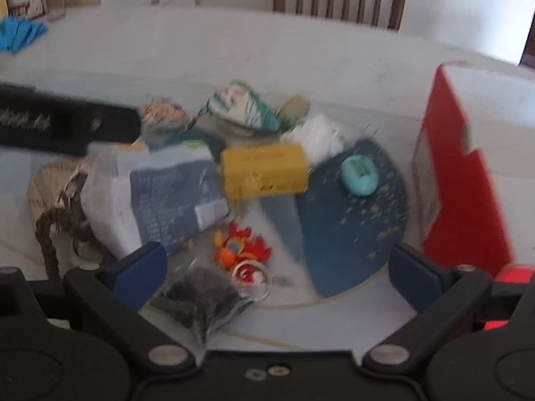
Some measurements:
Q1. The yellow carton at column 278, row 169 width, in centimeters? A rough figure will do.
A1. Approximately 4 cm

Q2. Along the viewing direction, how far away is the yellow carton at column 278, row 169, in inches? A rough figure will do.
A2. Approximately 12 in

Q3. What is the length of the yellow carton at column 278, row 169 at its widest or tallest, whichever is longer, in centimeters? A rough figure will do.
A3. Approximately 7 cm

